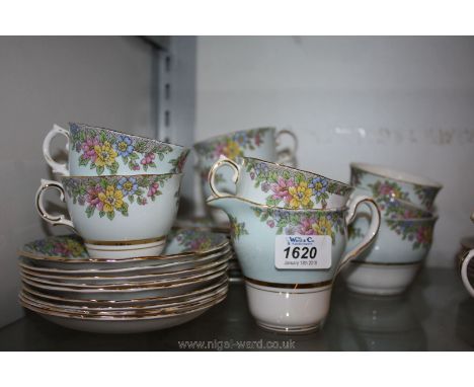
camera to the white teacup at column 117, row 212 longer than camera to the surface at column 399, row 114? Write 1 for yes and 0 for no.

0

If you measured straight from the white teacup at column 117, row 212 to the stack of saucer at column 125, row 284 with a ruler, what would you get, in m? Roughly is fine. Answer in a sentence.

The Euclidean distance from the white teacup at column 117, row 212 to the stack of saucer at column 125, row 284 measures 0.05 metres.

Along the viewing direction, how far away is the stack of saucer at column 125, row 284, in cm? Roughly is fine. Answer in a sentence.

In this image, the depth of the stack of saucer at column 125, row 284 is roughly 49 centimetres.

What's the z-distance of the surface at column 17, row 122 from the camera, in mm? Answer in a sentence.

The camera sees the surface at column 17, row 122 at a depth of 550 millimetres.

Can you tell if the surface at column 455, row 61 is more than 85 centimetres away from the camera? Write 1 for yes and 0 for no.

0

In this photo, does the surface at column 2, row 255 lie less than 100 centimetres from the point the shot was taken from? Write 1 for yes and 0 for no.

1

